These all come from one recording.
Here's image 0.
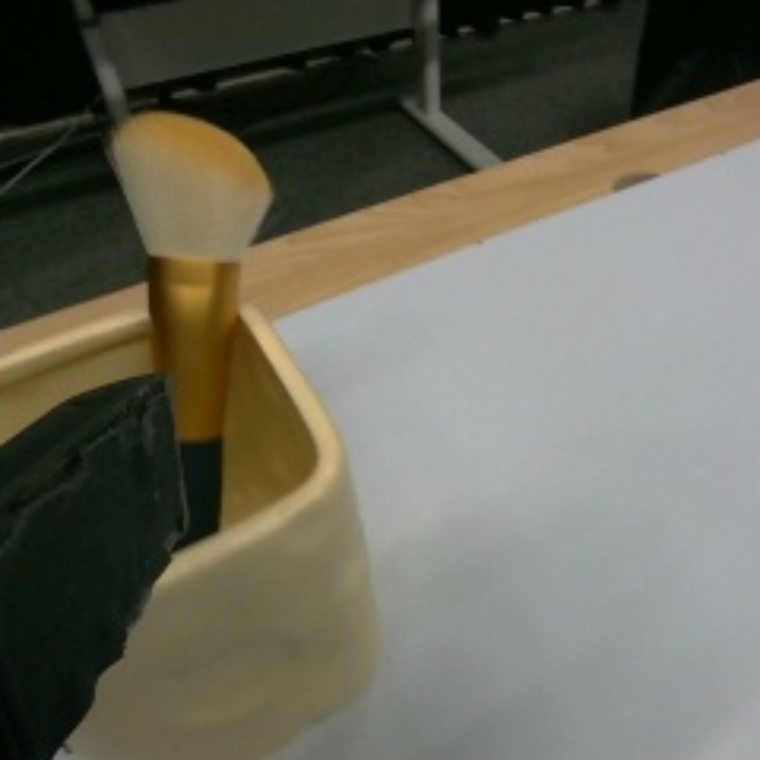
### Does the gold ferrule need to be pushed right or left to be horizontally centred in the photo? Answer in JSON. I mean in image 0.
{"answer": "right"}

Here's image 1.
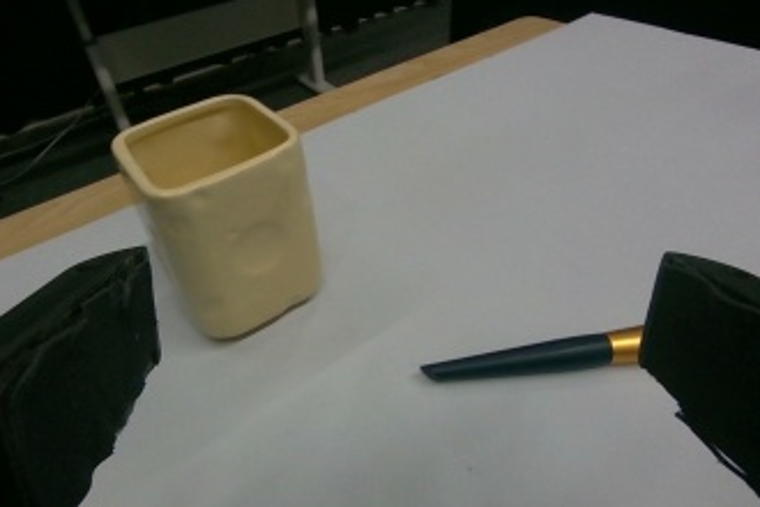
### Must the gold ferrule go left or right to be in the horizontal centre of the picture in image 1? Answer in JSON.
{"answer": "left"}

